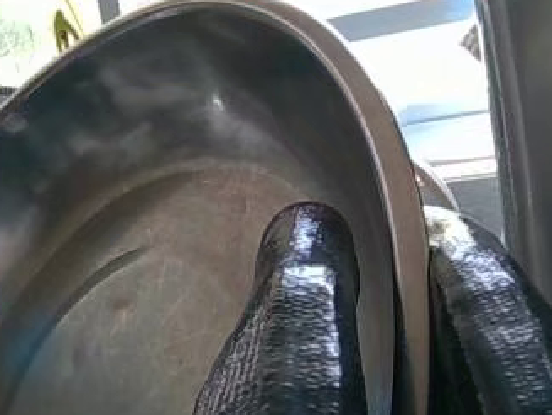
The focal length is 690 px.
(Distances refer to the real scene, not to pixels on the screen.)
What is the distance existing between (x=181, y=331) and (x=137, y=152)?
5.8 centimetres

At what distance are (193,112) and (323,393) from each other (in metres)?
0.125

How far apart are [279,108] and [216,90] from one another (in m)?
0.025

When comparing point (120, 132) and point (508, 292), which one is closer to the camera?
point (508, 292)

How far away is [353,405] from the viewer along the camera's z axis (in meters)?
0.062

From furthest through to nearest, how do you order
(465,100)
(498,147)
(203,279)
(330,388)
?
1. (465,100)
2. (498,147)
3. (203,279)
4. (330,388)

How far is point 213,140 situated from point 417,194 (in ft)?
0.316

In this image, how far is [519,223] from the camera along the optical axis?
23.9cm

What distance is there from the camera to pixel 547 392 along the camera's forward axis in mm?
61

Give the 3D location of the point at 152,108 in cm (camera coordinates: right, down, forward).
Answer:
(-3.4, -2.7, 18.3)

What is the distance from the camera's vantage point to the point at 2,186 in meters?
0.206

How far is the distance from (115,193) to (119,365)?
0.173 feet

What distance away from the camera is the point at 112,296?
0.184 metres

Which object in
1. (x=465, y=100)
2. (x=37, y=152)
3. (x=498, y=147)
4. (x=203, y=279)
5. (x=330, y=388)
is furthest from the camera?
(x=465, y=100)

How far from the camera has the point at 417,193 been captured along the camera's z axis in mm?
88

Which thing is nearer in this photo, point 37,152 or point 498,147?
point 37,152

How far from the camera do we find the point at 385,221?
0.087 metres

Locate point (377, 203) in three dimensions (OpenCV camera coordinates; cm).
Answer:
(1.4, -0.1, 9.5)

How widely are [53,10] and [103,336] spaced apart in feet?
1.656

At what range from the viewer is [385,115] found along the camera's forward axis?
0.099m

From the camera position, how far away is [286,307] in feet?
0.232

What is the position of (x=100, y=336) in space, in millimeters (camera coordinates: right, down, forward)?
(-47, 34, 180)

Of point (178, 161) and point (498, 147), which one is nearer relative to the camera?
point (178, 161)
